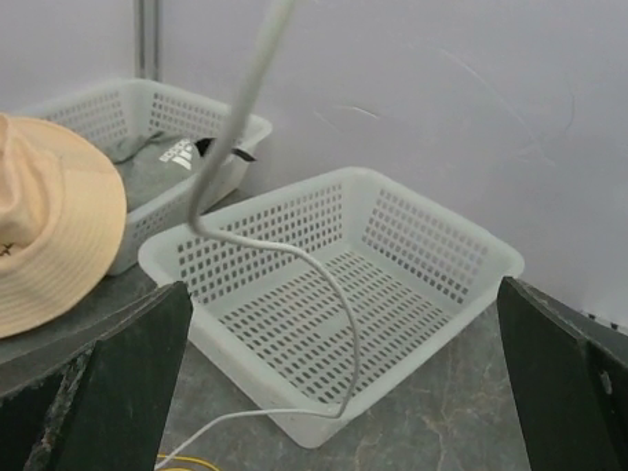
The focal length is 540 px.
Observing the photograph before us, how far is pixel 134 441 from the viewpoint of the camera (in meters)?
0.113

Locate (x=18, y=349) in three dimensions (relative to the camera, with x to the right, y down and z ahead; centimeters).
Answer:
(-27.7, 10.7, 52.4)

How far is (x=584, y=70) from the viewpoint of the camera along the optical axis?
1.894 ft

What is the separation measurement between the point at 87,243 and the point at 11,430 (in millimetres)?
471

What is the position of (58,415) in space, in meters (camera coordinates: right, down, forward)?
(-0.039, 0.028, 0.086)

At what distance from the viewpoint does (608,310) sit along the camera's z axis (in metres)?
0.686

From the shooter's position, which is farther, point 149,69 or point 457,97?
point 149,69

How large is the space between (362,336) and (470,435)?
15.1 cm

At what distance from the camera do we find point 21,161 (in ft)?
1.637

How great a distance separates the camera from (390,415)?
0.521 m

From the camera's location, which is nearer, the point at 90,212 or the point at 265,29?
the point at 90,212

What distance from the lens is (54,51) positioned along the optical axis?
28.44 inches

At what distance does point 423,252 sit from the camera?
0.675 metres

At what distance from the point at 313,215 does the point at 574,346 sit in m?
0.585

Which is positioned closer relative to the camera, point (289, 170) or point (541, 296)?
point (541, 296)

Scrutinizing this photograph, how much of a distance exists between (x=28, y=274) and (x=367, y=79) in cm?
45.6

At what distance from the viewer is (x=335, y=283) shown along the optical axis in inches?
24.54

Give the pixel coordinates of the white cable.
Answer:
[353, 333]
